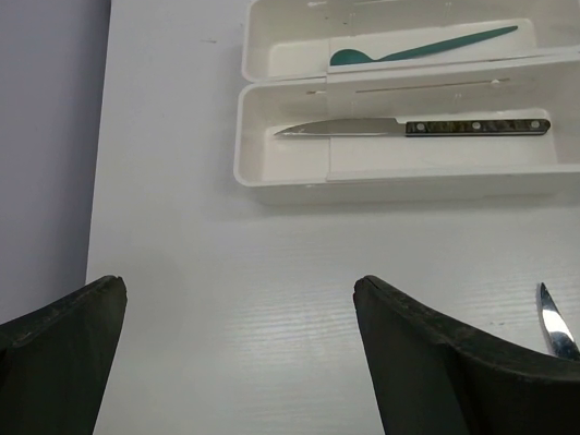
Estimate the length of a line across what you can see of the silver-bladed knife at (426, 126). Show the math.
Actual size ≈ 22.3 cm
Endpoints: (288, 128), (549, 126)
Size in pixels = √((549 - 288)² + (128 - 126)²) = 261 px
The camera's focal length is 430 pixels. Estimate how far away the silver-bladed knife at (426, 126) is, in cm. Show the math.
Depth = focal length · actual size / size in pixels = 430 · 22.3 / 261 = 36.7 cm
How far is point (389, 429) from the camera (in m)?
0.11
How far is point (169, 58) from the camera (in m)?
0.47
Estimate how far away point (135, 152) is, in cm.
44.2
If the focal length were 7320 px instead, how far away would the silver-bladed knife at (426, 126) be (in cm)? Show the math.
Depth = focal length · actual size / size in pixels = 7320 · 22.3 / 261 = 625.4 cm
